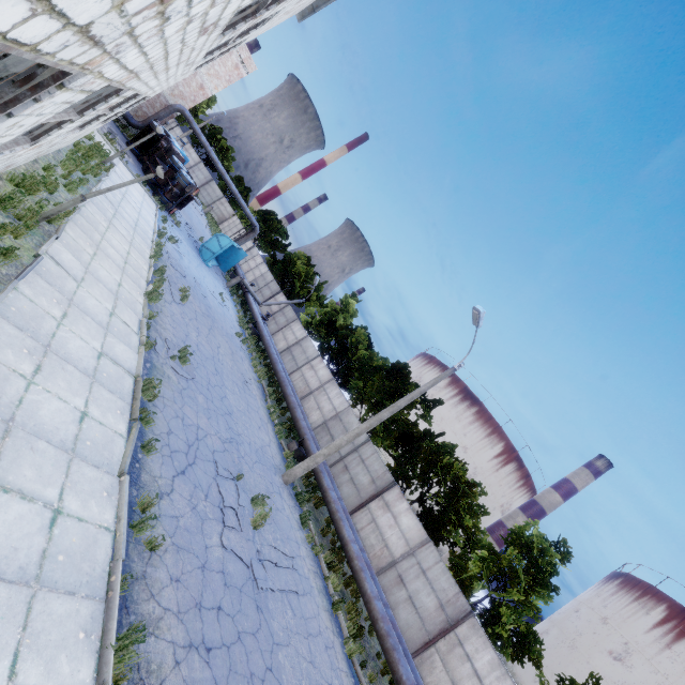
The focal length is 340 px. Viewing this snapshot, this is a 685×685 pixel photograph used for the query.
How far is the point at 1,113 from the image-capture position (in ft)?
9.78

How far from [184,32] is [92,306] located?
712cm

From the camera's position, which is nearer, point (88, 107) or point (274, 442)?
point (88, 107)

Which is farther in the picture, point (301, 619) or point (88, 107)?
point (301, 619)

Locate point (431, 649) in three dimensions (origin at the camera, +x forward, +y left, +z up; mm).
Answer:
(12547, -3274, -11233)

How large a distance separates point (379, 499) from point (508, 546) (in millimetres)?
6545

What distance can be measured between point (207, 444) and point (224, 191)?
199ft

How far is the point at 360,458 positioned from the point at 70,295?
49.3 feet

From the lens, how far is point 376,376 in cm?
2377

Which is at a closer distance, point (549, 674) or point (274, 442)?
point (274, 442)

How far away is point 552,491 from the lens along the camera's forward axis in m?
65.3

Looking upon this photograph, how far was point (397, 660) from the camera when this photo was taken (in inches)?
413

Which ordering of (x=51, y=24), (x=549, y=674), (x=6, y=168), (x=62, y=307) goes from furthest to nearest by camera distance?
(x=549, y=674) > (x=6, y=168) > (x=62, y=307) > (x=51, y=24)

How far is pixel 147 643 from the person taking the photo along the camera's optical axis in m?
4.87

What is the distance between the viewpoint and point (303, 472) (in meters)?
14.1

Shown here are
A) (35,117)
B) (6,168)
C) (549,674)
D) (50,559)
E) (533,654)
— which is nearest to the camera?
(35,117)

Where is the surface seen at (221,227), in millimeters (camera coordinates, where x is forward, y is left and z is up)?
(57406, 20361, 19285)

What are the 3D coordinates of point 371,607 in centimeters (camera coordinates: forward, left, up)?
(1163, -100, -900)

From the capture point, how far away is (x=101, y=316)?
876 centimetres

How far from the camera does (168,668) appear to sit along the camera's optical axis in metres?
4.95

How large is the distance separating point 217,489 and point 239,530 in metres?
1.16

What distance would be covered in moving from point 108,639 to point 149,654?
82 cm

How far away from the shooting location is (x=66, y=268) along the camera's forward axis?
8.54m
